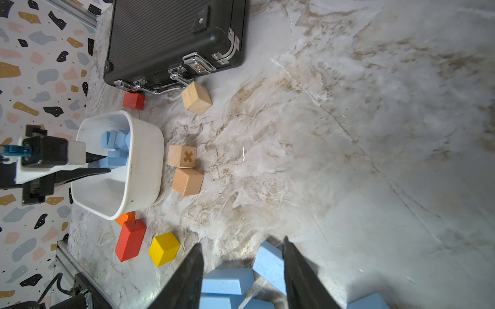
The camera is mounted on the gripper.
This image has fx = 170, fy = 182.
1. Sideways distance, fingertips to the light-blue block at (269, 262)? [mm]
26 millimetres right
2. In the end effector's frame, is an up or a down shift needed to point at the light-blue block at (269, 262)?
down
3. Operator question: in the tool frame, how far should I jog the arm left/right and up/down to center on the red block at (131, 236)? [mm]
201 millimetres left, 173 millimetres down
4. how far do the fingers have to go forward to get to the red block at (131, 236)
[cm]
15.0 centimetres
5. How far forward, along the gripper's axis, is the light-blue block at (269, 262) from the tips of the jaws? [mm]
54 millimetres
